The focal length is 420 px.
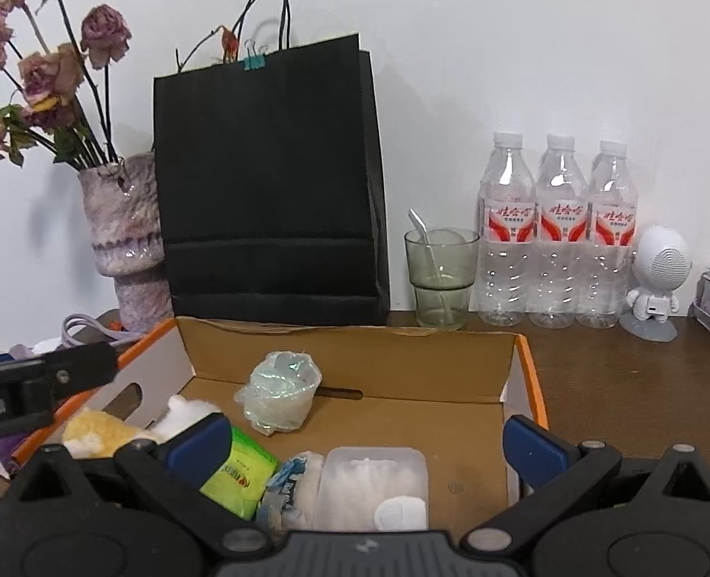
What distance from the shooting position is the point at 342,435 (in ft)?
1.038

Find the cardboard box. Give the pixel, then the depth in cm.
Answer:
(480, 436), 29.9 cm

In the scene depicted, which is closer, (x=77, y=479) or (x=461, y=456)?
(x=77, y=479)

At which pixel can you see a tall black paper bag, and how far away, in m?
(266, 184), 0.407 m

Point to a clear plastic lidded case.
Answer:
[373,487]

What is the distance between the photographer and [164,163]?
16.44 inches

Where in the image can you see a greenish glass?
(440, 279)

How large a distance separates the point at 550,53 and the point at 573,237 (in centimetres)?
21.8

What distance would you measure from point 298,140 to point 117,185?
0.781 ft

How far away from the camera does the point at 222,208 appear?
0.426 metres

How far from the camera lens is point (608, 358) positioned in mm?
382

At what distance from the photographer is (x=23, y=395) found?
0.107m

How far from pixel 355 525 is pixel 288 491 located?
4.7 cm

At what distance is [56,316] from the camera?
71.2cm

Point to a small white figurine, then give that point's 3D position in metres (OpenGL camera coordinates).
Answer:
[656,279], at (0.347, 0.017, -0.391)

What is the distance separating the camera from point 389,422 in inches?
12.86

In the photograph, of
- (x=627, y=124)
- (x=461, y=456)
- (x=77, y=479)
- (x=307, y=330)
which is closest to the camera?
(x=77, y=479)

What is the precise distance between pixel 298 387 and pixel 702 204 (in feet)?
1.765

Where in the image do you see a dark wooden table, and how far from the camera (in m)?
[676, 397], 0.302 m

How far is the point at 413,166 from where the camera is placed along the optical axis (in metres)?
0.477

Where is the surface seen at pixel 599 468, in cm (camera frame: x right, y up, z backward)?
(5.1, -3.7, -7.1)

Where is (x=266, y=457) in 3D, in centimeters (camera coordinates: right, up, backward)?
(-6.3, -11.7, -27.0)
